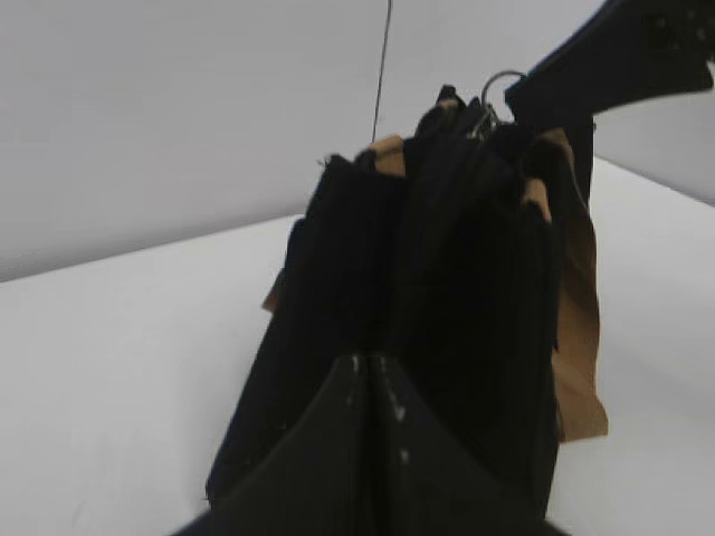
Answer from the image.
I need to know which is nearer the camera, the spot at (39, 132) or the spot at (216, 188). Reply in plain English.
It looks like the spot at (39, 132) is nearer.
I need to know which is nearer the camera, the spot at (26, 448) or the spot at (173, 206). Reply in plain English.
It looks like the spot at (26, 448) is nearer.
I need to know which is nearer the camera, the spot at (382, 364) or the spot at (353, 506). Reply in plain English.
It looks like the spot at (353, 506) is nearer.
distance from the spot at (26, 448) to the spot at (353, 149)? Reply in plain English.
About 0.418 metres.
